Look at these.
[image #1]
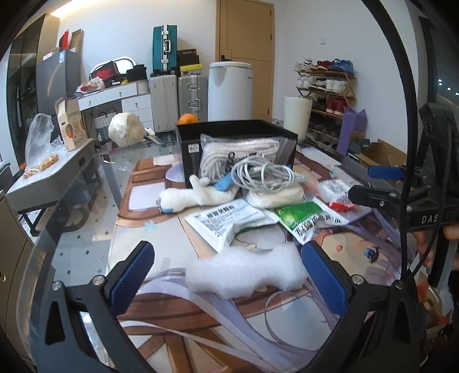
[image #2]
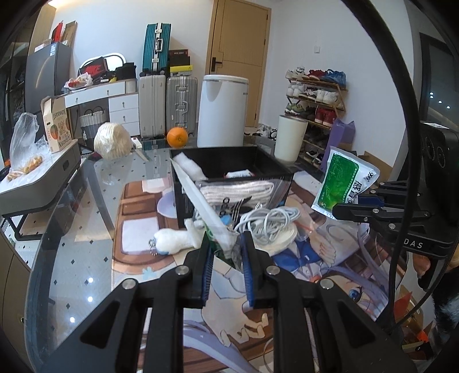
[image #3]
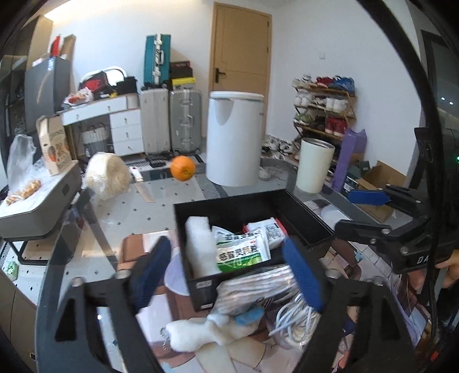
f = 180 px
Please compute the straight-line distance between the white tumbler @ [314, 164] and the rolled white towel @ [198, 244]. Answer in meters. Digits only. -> 0.312
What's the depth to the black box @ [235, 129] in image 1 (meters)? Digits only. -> 0.334
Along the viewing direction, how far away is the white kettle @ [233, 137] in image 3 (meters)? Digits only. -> 0.379
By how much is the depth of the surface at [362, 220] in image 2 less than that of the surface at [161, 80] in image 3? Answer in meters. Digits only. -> 1.317
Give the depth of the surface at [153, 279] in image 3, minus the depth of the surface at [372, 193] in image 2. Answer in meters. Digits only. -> -0.075
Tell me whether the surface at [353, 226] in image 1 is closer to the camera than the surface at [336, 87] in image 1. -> yes
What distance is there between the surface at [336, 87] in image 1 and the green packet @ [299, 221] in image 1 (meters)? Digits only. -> 1.625
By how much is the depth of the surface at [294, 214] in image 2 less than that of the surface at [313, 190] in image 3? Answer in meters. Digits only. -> 0.155
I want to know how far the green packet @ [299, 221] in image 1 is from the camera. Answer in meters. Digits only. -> 0.177
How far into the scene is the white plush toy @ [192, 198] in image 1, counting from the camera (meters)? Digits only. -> 0.202
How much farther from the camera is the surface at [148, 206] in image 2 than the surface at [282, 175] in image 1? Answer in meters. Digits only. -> 0.053
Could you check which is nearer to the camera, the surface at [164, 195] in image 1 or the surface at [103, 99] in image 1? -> surface at [164, 195] in image 1
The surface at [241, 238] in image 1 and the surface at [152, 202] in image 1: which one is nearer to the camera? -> surface at [241, 238] in image 1
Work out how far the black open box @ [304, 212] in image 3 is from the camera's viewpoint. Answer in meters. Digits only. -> 0.230
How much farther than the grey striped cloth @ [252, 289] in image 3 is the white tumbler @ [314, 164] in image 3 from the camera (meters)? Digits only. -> 0.237
